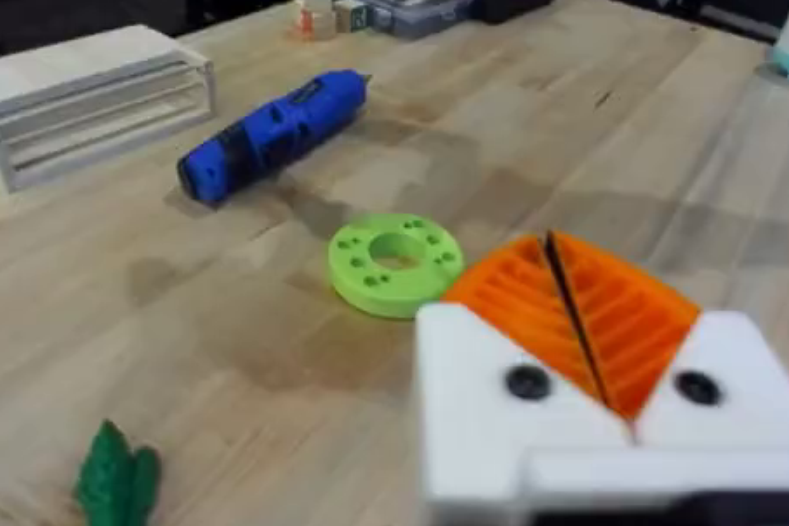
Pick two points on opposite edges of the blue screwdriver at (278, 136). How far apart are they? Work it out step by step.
Physical span ≈ 4.9 cm
Edge pixels: (261, 107), (292, 161)
Apparent span = sqrt((292 - 261)^2 + (161 - 107)^2) = 62 px
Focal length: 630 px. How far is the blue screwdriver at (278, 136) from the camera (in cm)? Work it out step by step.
Depth = focal length * physical span / apparent span = 630 * 4.9 / 62 = 49.8 cm
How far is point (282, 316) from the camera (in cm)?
38.3
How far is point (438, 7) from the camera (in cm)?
75.5
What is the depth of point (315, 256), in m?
0.43
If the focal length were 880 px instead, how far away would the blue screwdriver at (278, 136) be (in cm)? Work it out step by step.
Depth = focal length * physical span / apparent span = 880 * 4.9 / 62 = 69.5 cm
